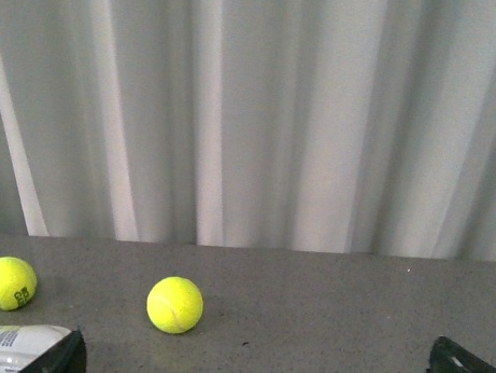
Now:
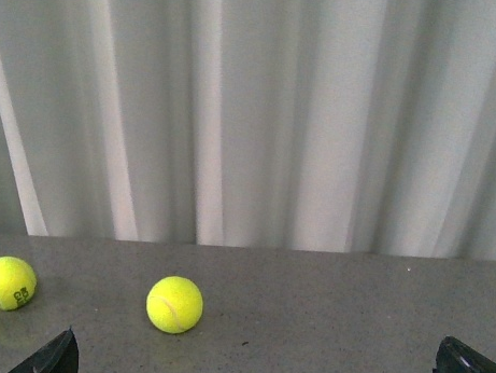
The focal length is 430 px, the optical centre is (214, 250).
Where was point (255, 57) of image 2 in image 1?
[255, 58]
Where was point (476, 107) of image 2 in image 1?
[475, 108]
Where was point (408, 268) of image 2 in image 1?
[407, 269]
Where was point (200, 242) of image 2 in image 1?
[200, 242]
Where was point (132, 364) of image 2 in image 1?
[133, 365]
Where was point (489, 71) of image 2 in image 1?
[488, 73]
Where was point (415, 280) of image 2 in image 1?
[415, 281]
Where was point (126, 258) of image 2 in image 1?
[126, 258]
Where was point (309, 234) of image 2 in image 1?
[309, 235]
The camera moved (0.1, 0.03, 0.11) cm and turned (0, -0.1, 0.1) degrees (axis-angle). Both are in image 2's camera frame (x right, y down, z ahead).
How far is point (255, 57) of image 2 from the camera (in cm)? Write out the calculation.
In image 1: (255, 58)
Lens distortion: small
With the camera's turn undone = (255, 58) rotated by (0, 0.1, -0.1) degrees = (255, 58)
Parallax in y = 58 - 57 = 1 px, too small to triangulate
Depth by eye ~ 57.3 cm
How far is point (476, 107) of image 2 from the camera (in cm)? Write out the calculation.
In image 1: (475, 108)
Lens distortion: small
With the camera's turn undone = (475, 108) rotated by (0, 0.1, -0.1) degrees = (476, 107)
Parallax in x = 476 - 476 = 0 px, too small to triangulate
Depth by eye ~ 57.2 cm
